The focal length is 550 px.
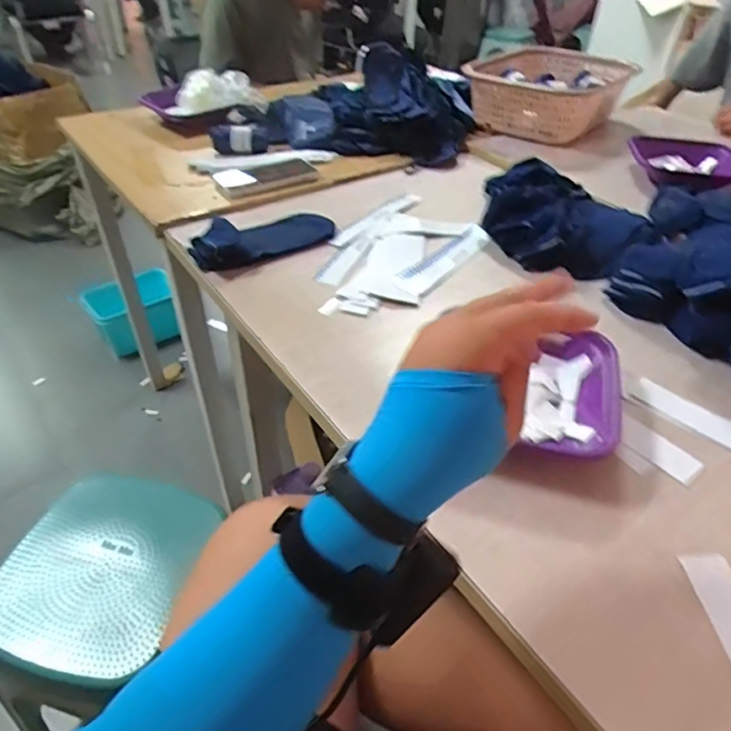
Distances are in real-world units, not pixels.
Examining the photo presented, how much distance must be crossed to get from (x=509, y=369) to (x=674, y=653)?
0.236 meters

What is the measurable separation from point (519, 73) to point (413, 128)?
1.015ft

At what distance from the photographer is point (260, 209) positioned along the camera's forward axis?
0.845 m

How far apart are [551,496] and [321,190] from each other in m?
0.653

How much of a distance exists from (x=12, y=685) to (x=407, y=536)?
0.710m

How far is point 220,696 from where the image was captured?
0.319m

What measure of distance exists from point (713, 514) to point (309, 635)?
13.58 inches

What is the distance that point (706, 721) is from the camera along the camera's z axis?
33.8cm

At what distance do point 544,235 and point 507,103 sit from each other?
1.740ft

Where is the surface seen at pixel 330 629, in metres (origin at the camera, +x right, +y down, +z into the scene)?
(-0.019, 0.147, 0.308)

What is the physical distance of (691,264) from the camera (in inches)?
23.42

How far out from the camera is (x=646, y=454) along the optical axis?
0.490 meters

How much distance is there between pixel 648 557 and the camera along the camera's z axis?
0.420 m

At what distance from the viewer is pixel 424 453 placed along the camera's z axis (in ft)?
0.975

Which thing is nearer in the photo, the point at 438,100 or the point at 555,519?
the point at 555,519

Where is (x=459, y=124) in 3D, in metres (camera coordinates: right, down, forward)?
(0.185, -0.477, 1.090)

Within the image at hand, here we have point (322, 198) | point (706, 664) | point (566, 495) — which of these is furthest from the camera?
point (322, 198)

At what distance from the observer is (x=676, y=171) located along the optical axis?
97.6 cm

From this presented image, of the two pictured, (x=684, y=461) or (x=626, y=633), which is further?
(x=684, y=461)

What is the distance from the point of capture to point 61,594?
29.03 inches

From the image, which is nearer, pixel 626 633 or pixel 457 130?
pixel 626 633

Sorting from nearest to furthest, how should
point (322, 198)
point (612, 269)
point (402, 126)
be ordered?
point (612, 269) → point (322, 198) → point (402, 126)

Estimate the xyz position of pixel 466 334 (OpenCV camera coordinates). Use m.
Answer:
(0.055, -0.017, 0.300)
